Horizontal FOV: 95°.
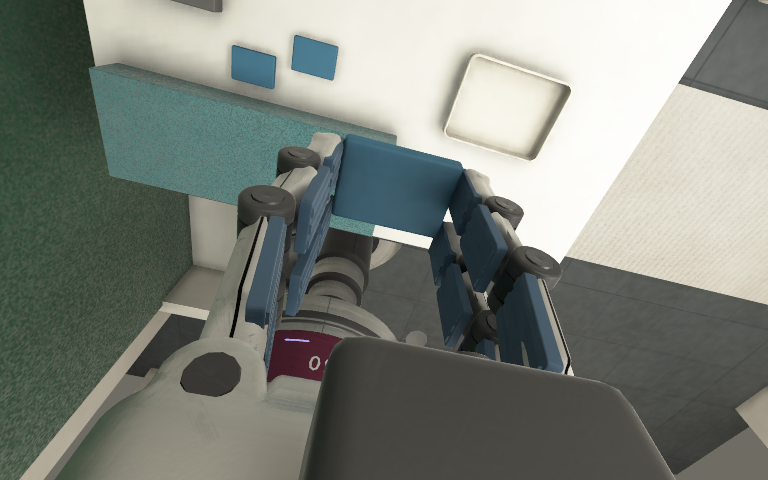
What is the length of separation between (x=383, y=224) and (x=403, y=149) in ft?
0.12

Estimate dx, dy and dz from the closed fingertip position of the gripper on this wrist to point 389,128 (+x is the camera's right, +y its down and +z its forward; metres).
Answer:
(0.005, -0.140, 0.316)

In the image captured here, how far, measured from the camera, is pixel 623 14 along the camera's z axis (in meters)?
0.39

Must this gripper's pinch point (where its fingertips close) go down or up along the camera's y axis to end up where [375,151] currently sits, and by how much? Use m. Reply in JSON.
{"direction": "up", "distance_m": 0.028}

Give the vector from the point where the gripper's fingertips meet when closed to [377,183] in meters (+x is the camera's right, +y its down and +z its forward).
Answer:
(-0.005, -0.016, 0.004)

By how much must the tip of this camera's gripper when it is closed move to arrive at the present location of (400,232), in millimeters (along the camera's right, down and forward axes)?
(23, -4, 403)

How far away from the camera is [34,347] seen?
2.249ft

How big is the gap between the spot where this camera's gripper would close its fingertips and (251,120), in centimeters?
34.1

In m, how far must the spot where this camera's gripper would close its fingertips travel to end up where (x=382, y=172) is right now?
0.02

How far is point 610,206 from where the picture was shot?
4.645ft

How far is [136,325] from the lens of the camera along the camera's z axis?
1.03 metres

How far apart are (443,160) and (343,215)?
51 mm

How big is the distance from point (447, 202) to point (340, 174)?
0.161 feet

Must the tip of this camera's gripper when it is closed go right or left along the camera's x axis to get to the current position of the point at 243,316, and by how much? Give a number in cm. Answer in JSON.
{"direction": "left", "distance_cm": 2.9}

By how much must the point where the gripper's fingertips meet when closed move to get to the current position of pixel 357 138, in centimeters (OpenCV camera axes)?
(-1.3, -3.4, -0.4)

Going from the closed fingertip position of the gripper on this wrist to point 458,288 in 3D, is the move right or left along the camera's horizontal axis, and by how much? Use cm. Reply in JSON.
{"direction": "right", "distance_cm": 2.5}

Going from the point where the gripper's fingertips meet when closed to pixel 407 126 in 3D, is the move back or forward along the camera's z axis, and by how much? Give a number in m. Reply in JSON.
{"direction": "forward", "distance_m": 0.314}

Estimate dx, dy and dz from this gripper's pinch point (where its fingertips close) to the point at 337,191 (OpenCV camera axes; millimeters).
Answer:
(-23, -13, 7)

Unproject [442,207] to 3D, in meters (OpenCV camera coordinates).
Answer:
(0.026, -0.015, 0.159)

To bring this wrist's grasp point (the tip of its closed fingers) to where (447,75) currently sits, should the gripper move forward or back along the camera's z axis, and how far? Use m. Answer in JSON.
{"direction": "forward", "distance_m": 0.279}
